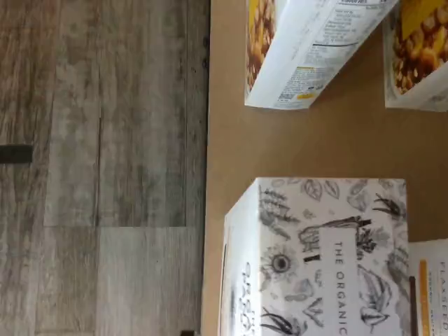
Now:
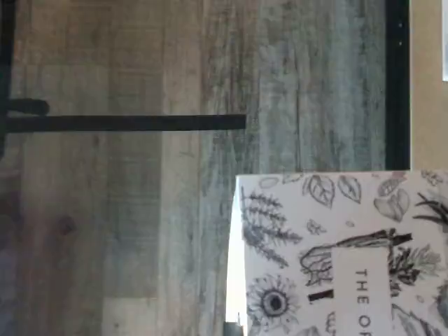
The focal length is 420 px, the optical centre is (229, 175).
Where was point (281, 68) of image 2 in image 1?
[81, 92]
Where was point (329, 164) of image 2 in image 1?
[135, 205]
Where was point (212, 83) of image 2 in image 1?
out of view
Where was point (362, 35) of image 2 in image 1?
[180, 58]
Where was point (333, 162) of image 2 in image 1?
[140, 203]
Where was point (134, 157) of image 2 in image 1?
out of view
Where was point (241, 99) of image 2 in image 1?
[28, 126]
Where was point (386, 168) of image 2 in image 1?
[204, 210]
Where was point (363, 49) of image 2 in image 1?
[181, 74]
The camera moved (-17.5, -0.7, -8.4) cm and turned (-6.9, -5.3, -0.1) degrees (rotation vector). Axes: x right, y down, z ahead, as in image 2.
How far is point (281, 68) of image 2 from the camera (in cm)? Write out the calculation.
Match in image 1: (81, 92)
Lens distortion: small
Without the rotation = (81, 92) rotated by (6.9, 5.3, 0.1) degrees = (120, 41)
Shift in x = 120 − 281 = -161 px
Pixels from centre = 120 − 229 = -109 px
Depth = (focal length × move right − pixels from centre × move ahead) / shift = (420 × (-17.5) − (-109) × (-8.4)) / (-161) = (-7350 − 915.6) / (-161) = -8265.6 / (-161) = 51.3 cm
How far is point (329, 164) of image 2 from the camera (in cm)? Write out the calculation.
Match in image 1: (135, 205)
Lens distortion: small
Without the rotation = (135, 205) rotated by (6.9, 5.3, 0.1) degrees = (175, 154)
Shift in x = 175 − 329 = -154 px
Pixels from centre = 175 − 229 = -54 px
Depth = (focal length × move right − pixels from centre × move ahead) / shift = (420 × (-17.5) − (-54) × (-8.4)) / (-154) = (-7350 − 453.6) / (-154) = -7803.6 / (-154) = 50.7 cm
